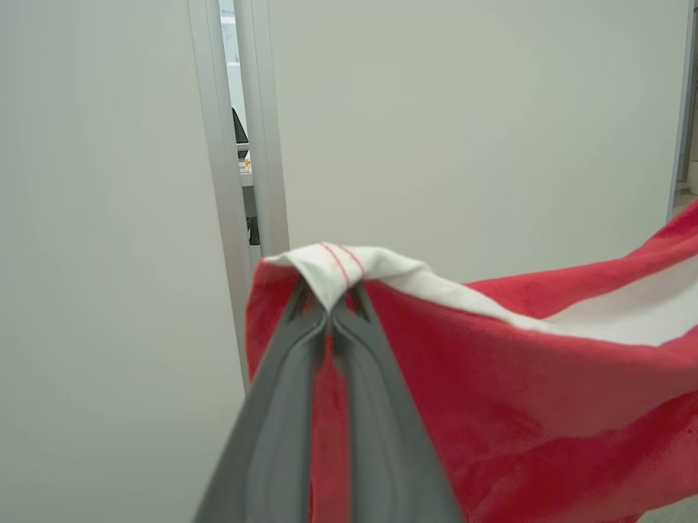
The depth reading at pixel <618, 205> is 29.9 inches.
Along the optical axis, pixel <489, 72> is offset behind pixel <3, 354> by 7.8 inches.
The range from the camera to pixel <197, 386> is 17.6 inches.
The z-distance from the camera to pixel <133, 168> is 14.0 inches.
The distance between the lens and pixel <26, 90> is 11.7 inches.
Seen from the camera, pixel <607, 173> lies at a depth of 28.4 inches.
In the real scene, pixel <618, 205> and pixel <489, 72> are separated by 17.2 inches, point to point.
